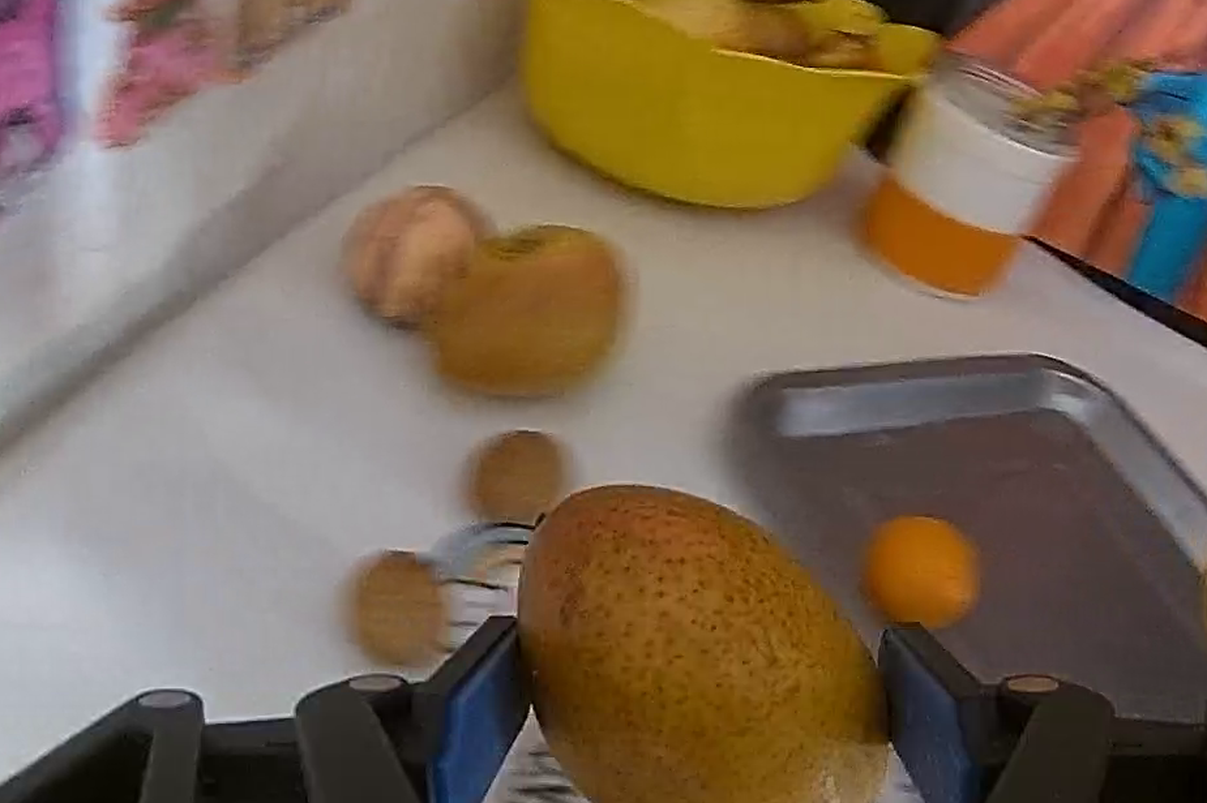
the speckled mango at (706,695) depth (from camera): 11.7 cm
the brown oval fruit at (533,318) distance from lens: 28.1 cm
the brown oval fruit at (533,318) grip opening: 5.8 cm
